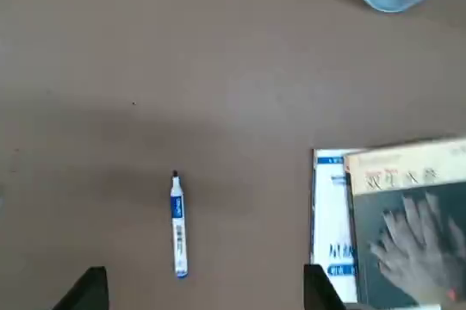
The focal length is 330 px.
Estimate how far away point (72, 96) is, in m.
0.41
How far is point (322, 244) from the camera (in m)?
0.42
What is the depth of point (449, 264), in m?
0.41
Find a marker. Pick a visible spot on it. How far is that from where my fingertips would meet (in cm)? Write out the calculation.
Where the fingertips would meet: pixel (208, 267), depth ~ 15.6 cm
Marker: pixel (177, 194), depth ~ 40.8 cm
Forward = object depth - fingertip depth = 40.8 - 15.6 = 25.2 cm
Right of the fingertips ~ -5.2 cm
Down from the fingertips ~ -0.1 cm
Straight-line distance = sqrt(forward**2 + right**2 + down**2) = sqrt(25.2**2 + (-5.2)**2 + (-0.1)**2) = 25.7 cm
